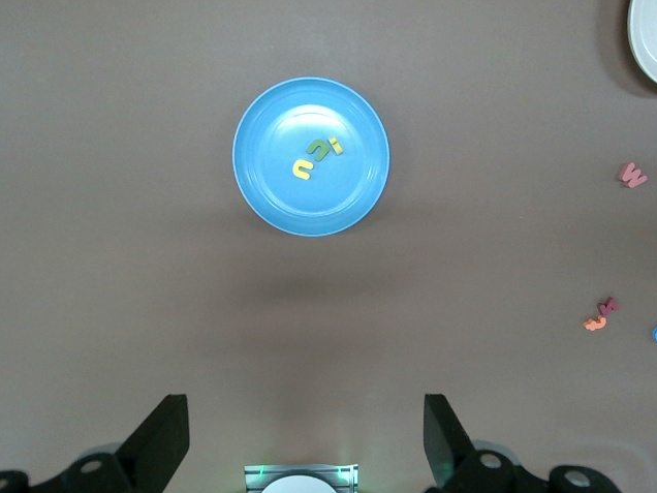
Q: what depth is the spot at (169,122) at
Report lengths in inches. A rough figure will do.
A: 20 inches
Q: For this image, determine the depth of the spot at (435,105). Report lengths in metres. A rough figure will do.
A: 0.51 metres
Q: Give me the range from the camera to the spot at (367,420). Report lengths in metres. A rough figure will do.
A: 0.65 metres
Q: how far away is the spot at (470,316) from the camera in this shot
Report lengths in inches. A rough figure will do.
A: 24 inches
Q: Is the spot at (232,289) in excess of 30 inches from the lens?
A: no
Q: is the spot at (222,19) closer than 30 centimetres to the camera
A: no
